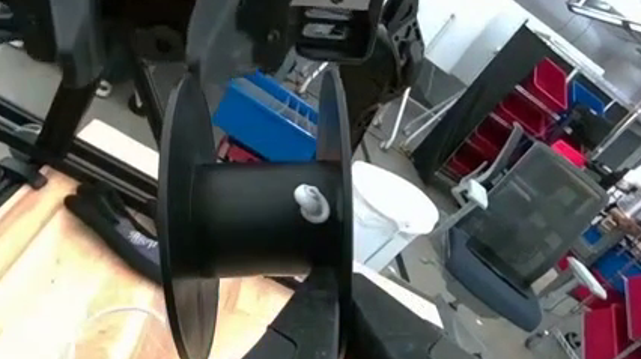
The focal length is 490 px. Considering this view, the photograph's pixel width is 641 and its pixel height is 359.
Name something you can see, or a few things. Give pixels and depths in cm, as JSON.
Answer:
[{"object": "black spool", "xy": [255, 220], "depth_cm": 10.8}]

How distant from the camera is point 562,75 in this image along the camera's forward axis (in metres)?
4.472

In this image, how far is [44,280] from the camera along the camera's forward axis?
1.641ft

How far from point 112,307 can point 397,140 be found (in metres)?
4.658

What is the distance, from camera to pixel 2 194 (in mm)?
559

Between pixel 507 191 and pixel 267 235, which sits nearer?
pixel 267 235

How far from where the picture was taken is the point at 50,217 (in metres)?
0.578

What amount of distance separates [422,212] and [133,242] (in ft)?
4.972

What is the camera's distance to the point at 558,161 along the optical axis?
2.418 meters

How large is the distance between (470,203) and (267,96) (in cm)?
106.7

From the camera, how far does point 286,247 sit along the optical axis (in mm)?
110

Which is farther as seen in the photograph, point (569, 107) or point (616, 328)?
point (569, 107)

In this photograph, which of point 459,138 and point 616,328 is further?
point 459,138

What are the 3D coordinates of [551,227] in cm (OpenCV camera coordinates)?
(111.8, 23.7, 241.5)

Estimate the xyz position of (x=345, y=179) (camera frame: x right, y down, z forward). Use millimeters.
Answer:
(5, 0, 106)

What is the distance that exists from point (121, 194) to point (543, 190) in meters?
2.214

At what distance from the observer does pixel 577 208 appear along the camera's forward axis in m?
2.407

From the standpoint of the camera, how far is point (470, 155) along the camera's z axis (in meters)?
4.572
